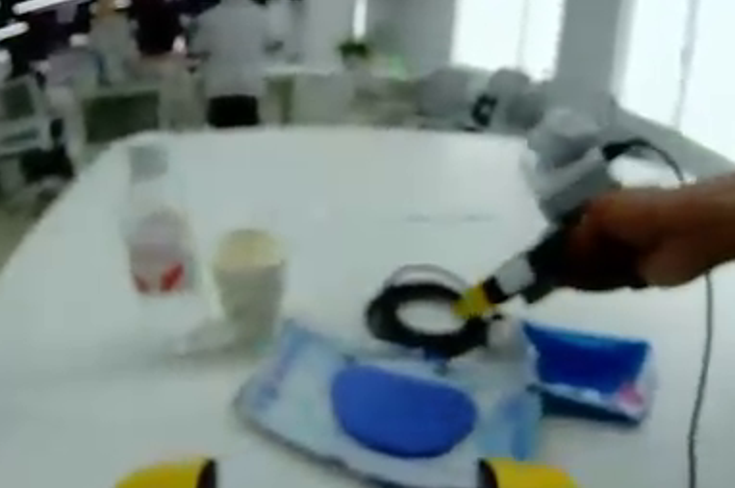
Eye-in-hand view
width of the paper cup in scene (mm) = 52
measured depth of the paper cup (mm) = 309
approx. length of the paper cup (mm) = 93
